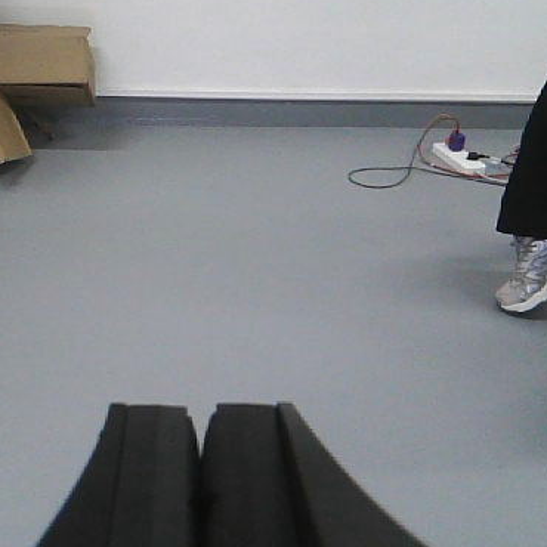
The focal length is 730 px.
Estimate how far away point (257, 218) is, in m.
2.136
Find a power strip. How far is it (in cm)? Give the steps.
Location: (456, 160)
Edges: (432, 150), (485, 169)
Size in the image = sqrt((485 - 432)^2 + (169 - 150)^2) = 56 px
Actual size ≈ 19.2 cm
Depth = focal length * actual size / size in the image = 730 * 19.2 / 56 = 250.3 cm
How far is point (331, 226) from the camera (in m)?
2.102
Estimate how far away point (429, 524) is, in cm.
122.2
